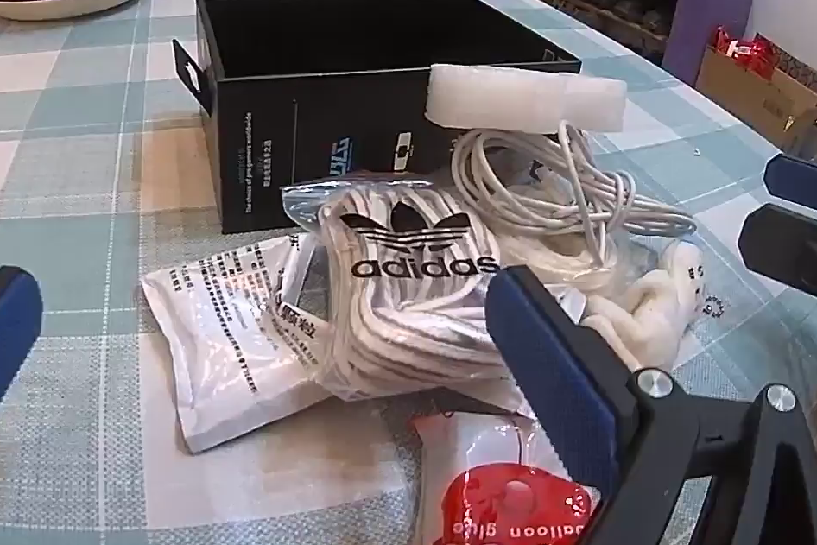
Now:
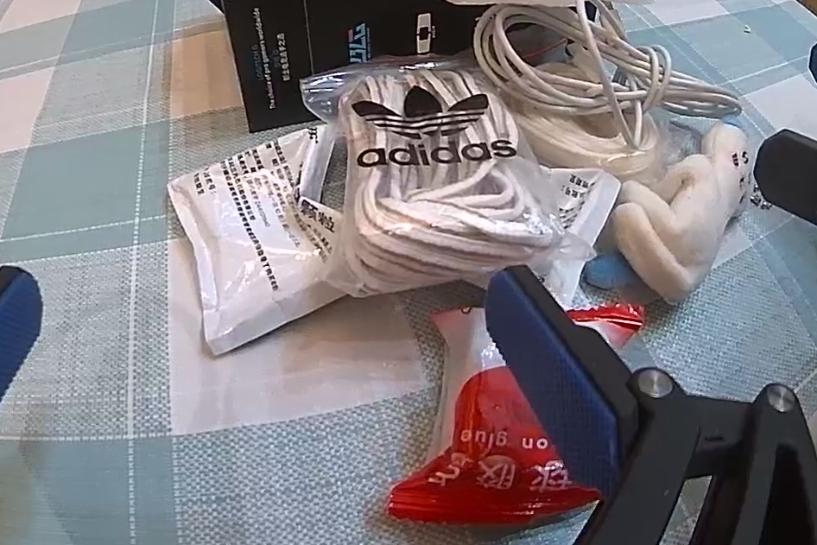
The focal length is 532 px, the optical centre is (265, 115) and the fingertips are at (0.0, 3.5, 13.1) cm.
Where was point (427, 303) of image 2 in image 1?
[403, 409]
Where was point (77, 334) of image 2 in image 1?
[42, 420]
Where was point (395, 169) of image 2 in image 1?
[387, 281]
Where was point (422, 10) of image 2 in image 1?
[404, 129]
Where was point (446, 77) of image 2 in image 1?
[426, 195]
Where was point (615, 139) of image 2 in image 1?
[579, 257]
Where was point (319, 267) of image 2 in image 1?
[301, 371]
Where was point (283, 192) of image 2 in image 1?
[260, 296]
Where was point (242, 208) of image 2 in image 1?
[219, 309]
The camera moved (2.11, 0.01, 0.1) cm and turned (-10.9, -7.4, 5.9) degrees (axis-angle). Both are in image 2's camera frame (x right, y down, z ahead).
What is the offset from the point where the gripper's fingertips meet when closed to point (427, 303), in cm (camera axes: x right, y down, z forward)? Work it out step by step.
Match in image 1: (403, 409)
Lens distortion: too large to triangulate
Depth by eye ≈ 15.7 cm
Right of the camera ≈ 5.2 cm
Down from the camera ≈ 6.0 cm
From the fingertips = (right, down, depth) − fingertips = (5.2, 6.0, 15.7) − (0.0, 3.5, 13.1) = (5.2, 2.5, 2.6) cm
Between the fingers? no
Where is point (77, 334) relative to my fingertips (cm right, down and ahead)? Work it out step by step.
Match in image 1: (42, 420)
Lens distortion: too large to triangulate
Depth by eye ≈ 16.4 cm
Right of the camera ≈ -6.5 cm
Down from the camera ≈ 7.6 cm
From the fingertips = (right, down, depth) − fingertips = (-6.5, 7.6, 16.4) − (0.0, 3.5, 13.1) = (-6.5, 4.1, 3.3) cm
Between the fingers? no
